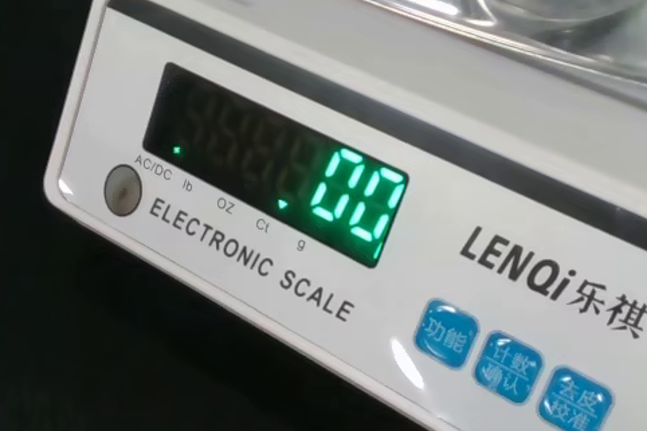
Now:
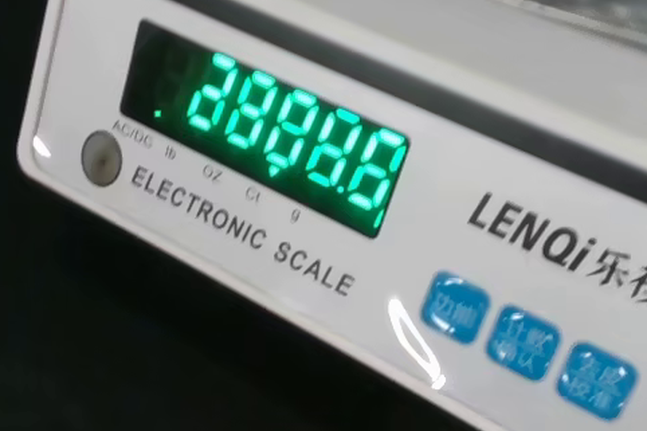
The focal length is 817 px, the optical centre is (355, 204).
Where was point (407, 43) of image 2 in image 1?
[407, 90]
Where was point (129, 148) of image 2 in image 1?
[149, 181]
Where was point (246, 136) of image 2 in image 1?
[258, 172]
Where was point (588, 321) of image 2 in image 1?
[568, 347]
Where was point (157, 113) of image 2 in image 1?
[176, 149]
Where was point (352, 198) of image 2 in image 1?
[354, 230]
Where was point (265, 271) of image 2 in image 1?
[270, 297]
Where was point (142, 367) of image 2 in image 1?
[151, 387]
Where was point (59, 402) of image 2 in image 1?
[70, 419]
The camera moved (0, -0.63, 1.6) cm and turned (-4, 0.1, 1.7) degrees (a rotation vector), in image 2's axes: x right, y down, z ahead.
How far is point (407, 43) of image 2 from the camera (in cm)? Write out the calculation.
Match in image 1: (407, 90)
Lens distortion: small
Corrected for the turn = (407, 90) rotated by (4, -0.1, -1.7) degrees = (402, 30)
Shift in y = 30 - 43 = -13 px
Pixels from centre = 30 - 204 = -174 px
Depth = (focal length · move down - pixels from centre · move ahead) / shift = (817 · (-0.63) - (-174) · 1.6) / (-13) = (-514.71 - (-278.4)) / (-13) = -236.31 / (-13) = 18.2 cm
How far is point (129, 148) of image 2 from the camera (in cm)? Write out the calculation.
Match in image 1: (149, 181)
Lens distortion: small
Corrected for the turn = (149, 181) rotated by (4, -0.1, -1.7) degrees = (145, 130)
Shift in y = 130 - 148 = -18 px
Pixels from centre = 130 - 204 = -74 px
Depth = (focal length · move down - pixels from centre · move ahead) / shift = (817 · (-0.63) - (-74) · 1.6) / (-18) = (-514.71 - (-118.4)) / (-18) = -396.31 / (-18) = 22.0 cm
